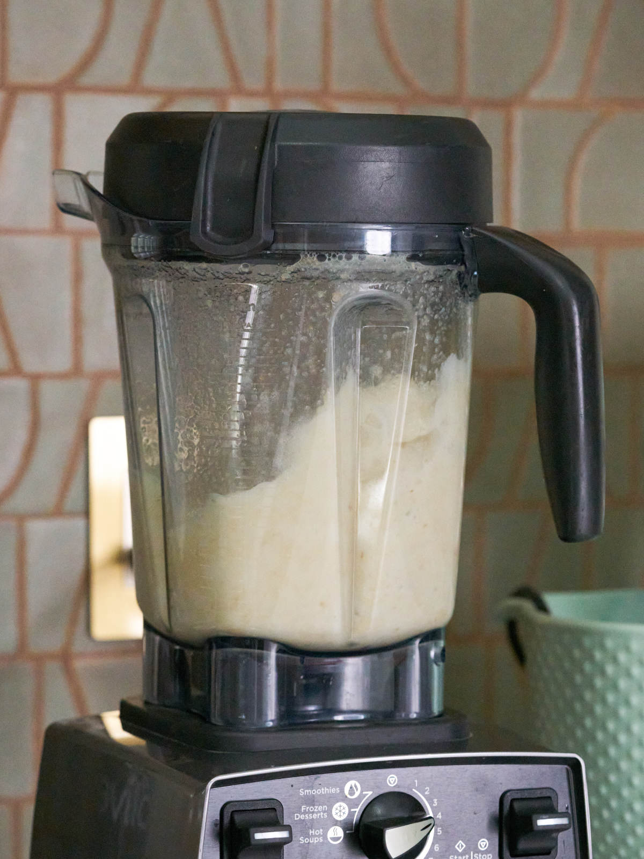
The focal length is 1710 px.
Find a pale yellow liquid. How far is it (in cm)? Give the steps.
Location: (337, 528)
Edges: (185, 641), (466, 422)
Size in pixels = sqrt((466 - 185)^2 + (641 - 422)^2) = 356 px
Actual size ≈ 15.5 cm
Depth = focal length * actual size / size in pixels = 1710 * 15.5 / 356 = 74.5 cm
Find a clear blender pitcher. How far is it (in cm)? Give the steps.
Location: (317, 399)
Edges: (313, 717), (317, 116)
Size in pixels = sqrt((317 - 313)^2 + (717 - 116)^2) = 601 px
Actual size ≈ 26.1 cm
Depth = focal length * actual size / size in pixels = 1710 * 26.1 / 601 = 74.3 cm
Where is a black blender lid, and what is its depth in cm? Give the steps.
Location: (296, 173)
Edges: (107, 173), (489, 169)
Size in pixels = sqrt((489 - 107)^2 + (173 - 169)^2) = 382 px
Actual size ≈ 15.9 cm
Depth = focal length * actual size / size in pixels = 1710 * 15.9 / 382 = 71.2 cm
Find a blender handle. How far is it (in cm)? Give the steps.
Location: (556, 369)
Edges: (523, 234), (595, 536)
Size in pixels = sqrt((595 - 523)^2 + (536 - 234)^2) = 310 px
Actual size ≈ 13.2 cm
Depth = focal length * actual size / size in pixels = 1710 * 13.2 / 310 = 72.8 cm
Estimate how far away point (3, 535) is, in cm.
96.3
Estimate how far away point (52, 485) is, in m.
0.970
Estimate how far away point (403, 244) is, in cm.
73.0
